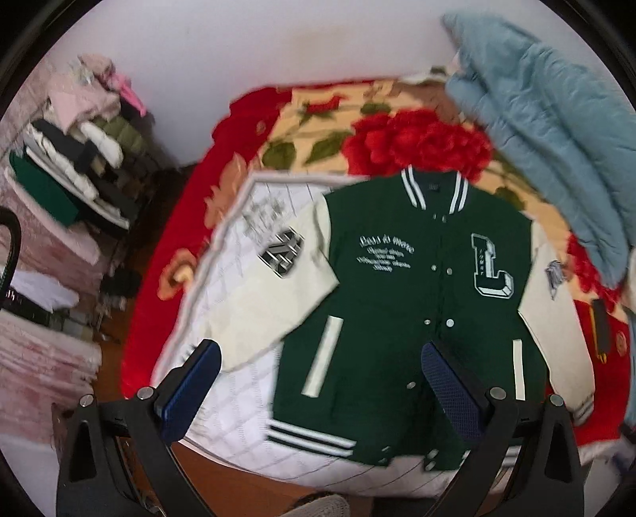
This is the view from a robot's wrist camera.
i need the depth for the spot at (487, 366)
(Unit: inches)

approximately 16.1 inches

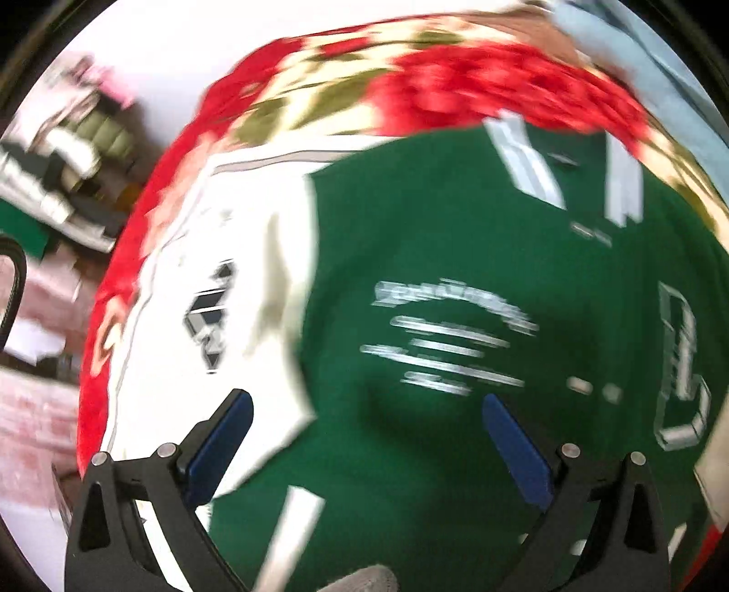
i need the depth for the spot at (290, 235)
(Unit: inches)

approximately 12.2 inches

